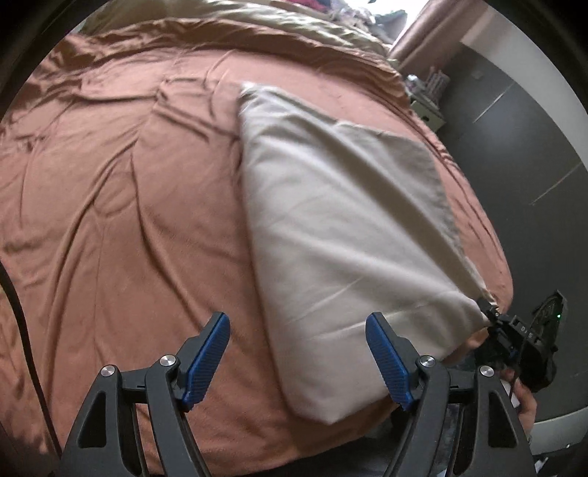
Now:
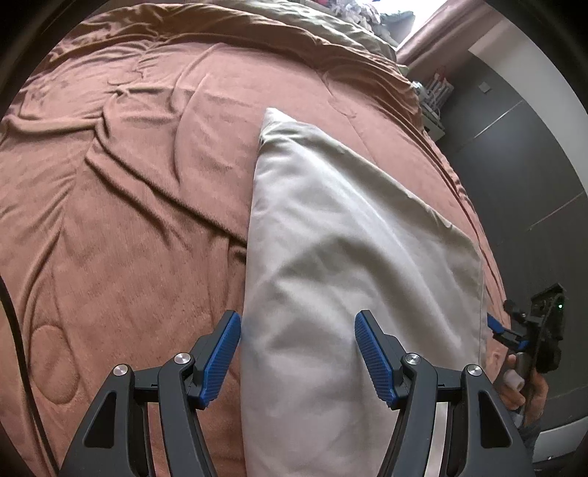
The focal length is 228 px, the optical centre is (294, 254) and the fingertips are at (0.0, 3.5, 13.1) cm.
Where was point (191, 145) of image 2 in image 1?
[222, 105]
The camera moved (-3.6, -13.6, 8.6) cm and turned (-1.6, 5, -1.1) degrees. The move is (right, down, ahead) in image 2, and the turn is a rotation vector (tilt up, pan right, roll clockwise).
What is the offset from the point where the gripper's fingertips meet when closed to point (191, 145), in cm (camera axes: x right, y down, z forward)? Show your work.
Same point in image 1: (222, 105)
Lens distortion: too large to triangulate
Depth by eye ≈ 17.0 cm
Right of the camera ≈ -9.1 cm
Down from the camera ≈ -9.7 cm
Offset = (right, down, depth) − fingertips = (-9.1, -9.7, 17.0) − (0.0, 3.5, 13.1) = (-9.1, -13.2, 3.9) cm
Between the fingers? no
